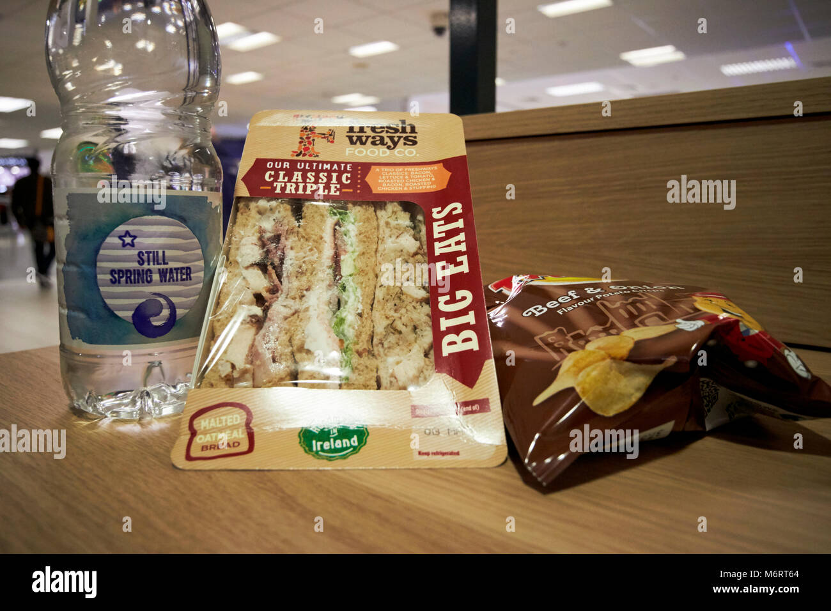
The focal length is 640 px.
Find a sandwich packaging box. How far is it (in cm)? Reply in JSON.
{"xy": [346, 305], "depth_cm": 31.1}
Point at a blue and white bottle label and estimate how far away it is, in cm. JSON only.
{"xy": [135, 268], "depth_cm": 30.6}
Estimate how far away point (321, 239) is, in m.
0.321
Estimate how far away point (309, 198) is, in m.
0.326
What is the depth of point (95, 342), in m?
0.311
